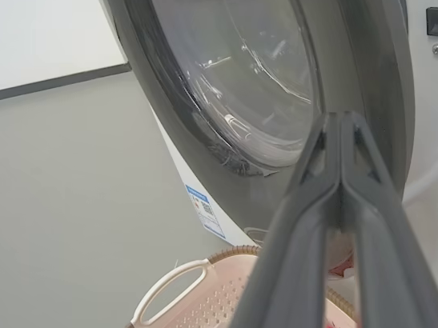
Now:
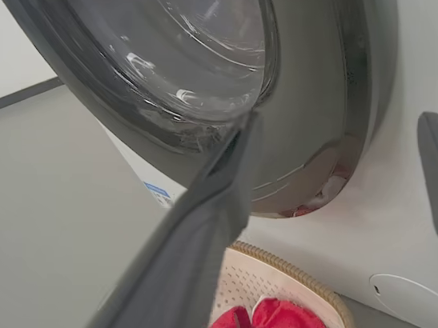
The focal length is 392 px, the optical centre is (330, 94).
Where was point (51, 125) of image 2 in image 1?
[87, 114]
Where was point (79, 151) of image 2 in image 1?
[113, 144]
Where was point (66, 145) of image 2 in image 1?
[100, 135]
